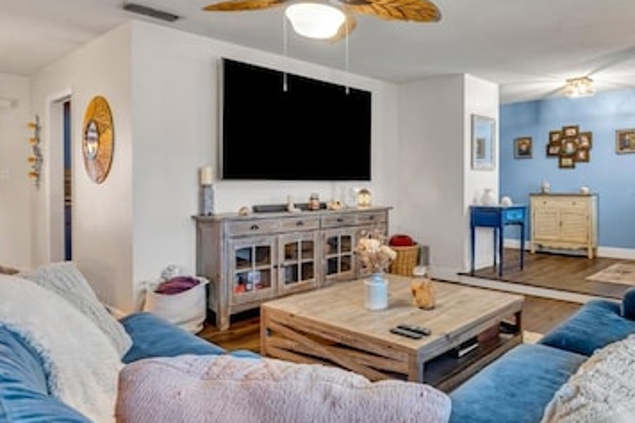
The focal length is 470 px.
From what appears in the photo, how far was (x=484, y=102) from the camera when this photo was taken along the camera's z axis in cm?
507

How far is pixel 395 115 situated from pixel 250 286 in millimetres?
2690

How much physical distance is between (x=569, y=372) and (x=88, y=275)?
12.9 ft

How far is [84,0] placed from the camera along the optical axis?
127 inches

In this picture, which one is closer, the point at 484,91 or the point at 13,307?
the point at 13,307

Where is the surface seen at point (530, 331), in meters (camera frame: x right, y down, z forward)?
(1.52, 0.85, 3.15)

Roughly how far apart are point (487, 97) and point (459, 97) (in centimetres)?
54

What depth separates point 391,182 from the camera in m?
5.49

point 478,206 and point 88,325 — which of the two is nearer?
point 88,325

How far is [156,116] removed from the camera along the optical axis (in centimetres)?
377

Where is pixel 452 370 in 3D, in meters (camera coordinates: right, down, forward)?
(0.66, 0.76, 2.22)

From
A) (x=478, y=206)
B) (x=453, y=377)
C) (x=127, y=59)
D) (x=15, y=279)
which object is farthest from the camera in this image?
(x=478, y=206)

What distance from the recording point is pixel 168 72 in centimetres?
381

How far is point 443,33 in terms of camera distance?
3.42m

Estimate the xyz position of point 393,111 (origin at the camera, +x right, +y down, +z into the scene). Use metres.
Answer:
(0.94, -1.19, 5.45)

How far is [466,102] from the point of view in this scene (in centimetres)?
480

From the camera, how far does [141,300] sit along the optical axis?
3.74 m

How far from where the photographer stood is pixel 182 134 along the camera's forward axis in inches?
155

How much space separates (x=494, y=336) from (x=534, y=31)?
2.27 meters

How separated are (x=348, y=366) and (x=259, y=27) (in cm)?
259

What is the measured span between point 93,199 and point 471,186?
356cm

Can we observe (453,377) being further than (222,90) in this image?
No

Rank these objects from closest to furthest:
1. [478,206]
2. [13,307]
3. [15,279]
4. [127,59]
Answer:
[13,307], [15,279], [127,59], [478,206]
